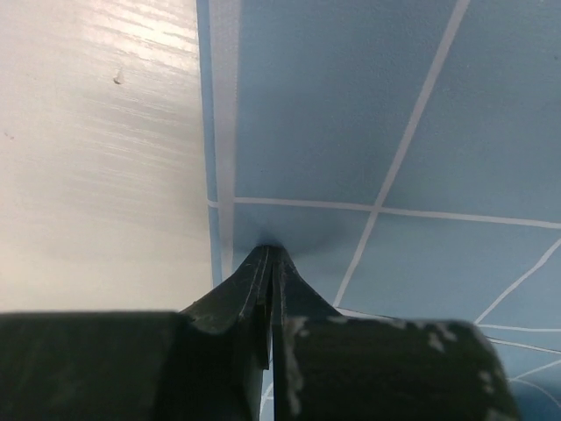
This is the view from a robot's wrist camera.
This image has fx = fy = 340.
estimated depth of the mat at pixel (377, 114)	4.0 inches.
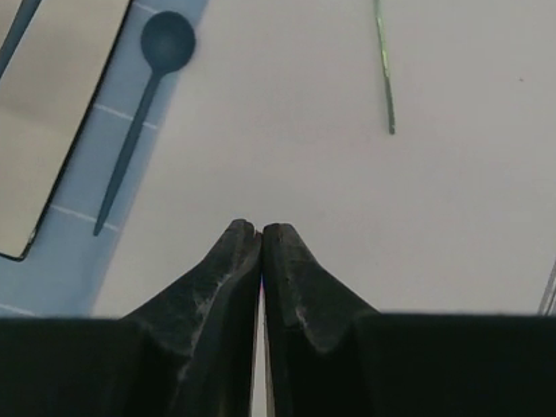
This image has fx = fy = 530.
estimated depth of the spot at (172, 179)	16.2 inches.
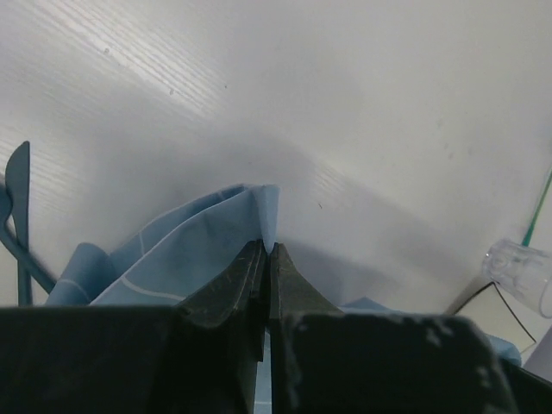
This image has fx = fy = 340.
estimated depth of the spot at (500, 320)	21.6 inches.
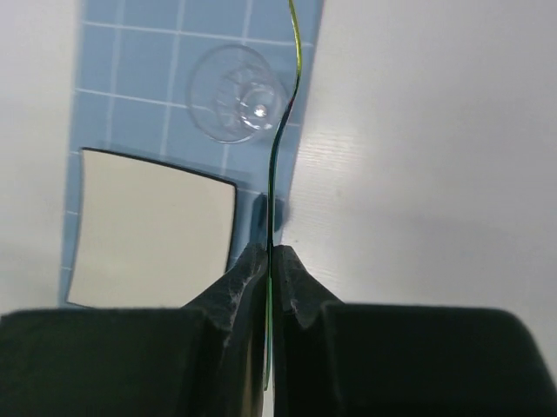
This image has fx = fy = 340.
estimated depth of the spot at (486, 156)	12.8 inches.
